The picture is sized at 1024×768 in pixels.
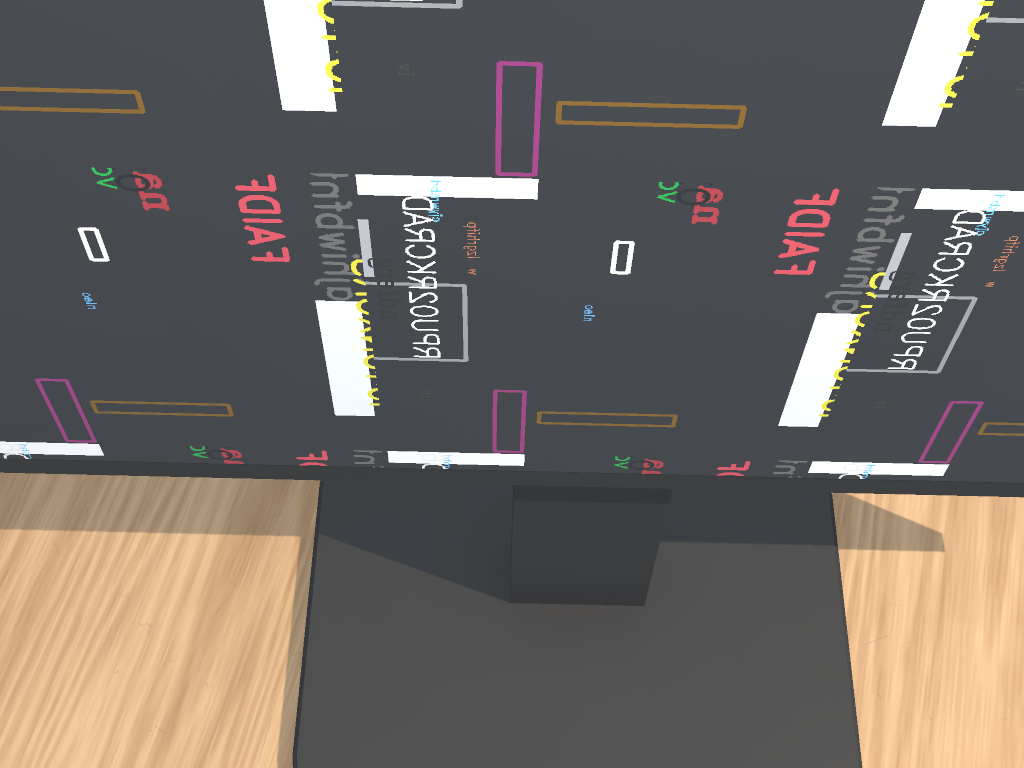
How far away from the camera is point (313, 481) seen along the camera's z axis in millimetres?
628

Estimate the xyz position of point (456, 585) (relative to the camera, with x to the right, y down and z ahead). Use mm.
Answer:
(-23, 83, 593)

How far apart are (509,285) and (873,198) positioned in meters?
0.096

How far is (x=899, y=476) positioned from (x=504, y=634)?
185mm

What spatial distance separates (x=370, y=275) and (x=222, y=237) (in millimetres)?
40

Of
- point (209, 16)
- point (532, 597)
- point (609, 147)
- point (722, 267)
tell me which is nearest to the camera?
point (209, 16)

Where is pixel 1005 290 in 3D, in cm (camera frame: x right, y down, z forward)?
(13.0, -2.5, 38.1)

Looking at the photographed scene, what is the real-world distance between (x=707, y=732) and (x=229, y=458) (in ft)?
0.729

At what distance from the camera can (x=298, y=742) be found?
21.93 inches

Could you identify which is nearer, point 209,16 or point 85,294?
point 209,16

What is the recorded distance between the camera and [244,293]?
389 mm

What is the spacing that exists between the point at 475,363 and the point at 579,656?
0.201m

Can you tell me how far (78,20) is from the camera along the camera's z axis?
0.305m

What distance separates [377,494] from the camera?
61.4 centimetres

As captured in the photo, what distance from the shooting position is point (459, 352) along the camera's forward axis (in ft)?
1.351

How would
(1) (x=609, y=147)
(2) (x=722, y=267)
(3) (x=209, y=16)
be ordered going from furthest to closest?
(2) (x=722, y=267) → (1) (x=609, y=147) → (3) (x=209, y=16)

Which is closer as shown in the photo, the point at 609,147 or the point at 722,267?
the point at 609,147

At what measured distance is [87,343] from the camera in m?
0.411

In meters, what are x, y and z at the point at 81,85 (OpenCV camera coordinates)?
(-0.096, -0.067, 0.322)

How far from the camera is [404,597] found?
1.934ft

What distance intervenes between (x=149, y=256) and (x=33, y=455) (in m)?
0.125

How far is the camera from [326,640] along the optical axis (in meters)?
0.579
